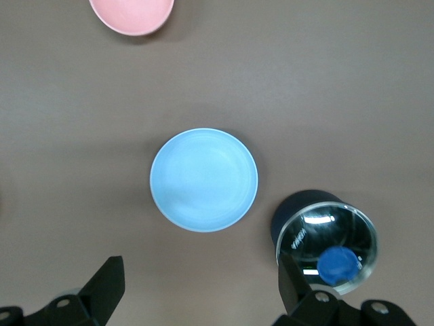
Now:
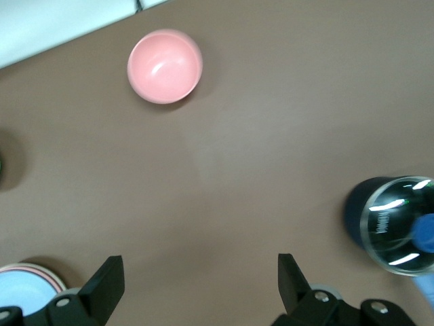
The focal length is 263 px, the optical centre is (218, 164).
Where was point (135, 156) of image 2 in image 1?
[81, 82]
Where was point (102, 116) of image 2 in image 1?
[55, 23]
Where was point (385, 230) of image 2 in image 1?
[296, 246]
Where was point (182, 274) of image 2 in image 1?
[98, 214]
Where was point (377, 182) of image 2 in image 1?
[316, 197]
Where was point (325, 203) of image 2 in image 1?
[260, 197]
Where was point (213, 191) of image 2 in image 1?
[152, 147]
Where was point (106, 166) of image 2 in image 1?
[47, 82]
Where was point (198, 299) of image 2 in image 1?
[108, 242]
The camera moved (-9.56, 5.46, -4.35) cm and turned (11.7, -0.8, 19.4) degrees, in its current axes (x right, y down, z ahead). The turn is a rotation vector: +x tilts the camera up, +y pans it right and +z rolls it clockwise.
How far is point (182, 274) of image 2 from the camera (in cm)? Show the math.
In image 1: (98, 214)
Lens distortion: small
Corrected for the turn = (98, 214) rotated by (-11.7, 0.8, -19.4) degrees = (128, 312)
Parallax in x = 128 - 182 = -54 px
Pixels from centre = 128 - 218 = -90 px
Depth = (focal length · move right - pixels from centre · move ahead) / parallax = (263 · (-9.56) - (-90) · (-4.35)) / (-54) = (-2514.28 - 391.5) / (-54) = -2905.78 / (-54) = 53.8 cm
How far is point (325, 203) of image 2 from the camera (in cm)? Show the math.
In image 1: (260, 197)
Lens distortion: small
Corrected for the turn = (260, 197) rotated by (-11.7, 0.8, -19.4) degrees = (284, 235)
Parallax in x = 284 - 325 = -41 px
Pixels from centre = 284 - 218 = 66 px
Depth = (focal length · move right - pixels from centre · move ahead) / parallax = (263 · (-9.56) - 66 · (-4.35)) / (-41) = (-2514.28 - (-287.1)) / (-41) = -2227.18 / (-41) = 54.3 cm
